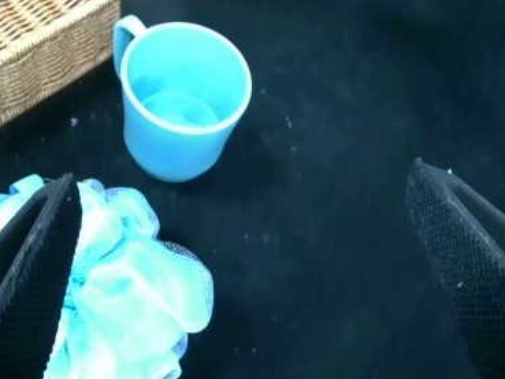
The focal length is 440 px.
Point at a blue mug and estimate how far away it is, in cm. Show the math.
Position in the image: (181, 64)
Opposite edges: (182, 23), (182, 179)
Size in the image = 179 - 23 = 156 px
Real size ~ 10.5 cm
Distance from the camera = focal length * real size / size in the image = 440 * 10.5 / 156 = 29.6 cm
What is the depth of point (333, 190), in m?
0.360
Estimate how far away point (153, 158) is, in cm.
30.0
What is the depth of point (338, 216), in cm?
35.2
